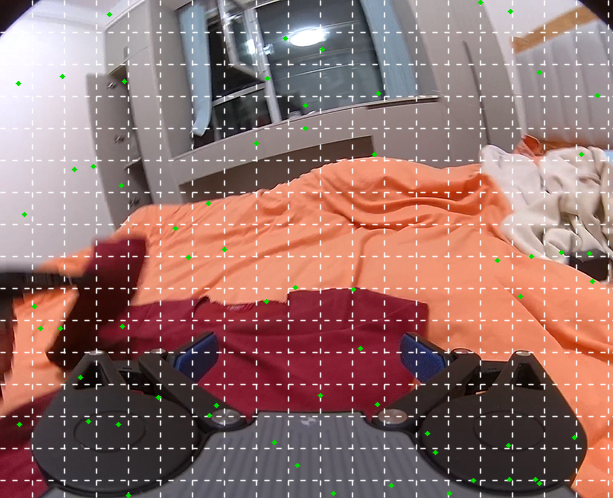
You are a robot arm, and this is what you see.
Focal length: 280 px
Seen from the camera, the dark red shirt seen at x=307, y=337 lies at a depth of 0.29 m.
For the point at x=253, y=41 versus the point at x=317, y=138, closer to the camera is the point at x=317, y=138.
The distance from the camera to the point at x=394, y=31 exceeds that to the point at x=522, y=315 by 1.32 m.
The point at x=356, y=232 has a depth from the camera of 0.67 m.
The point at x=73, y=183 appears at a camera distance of 1.42 m.
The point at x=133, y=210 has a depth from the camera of 2.01 m.
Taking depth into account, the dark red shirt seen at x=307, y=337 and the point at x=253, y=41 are 2.64 m apart.
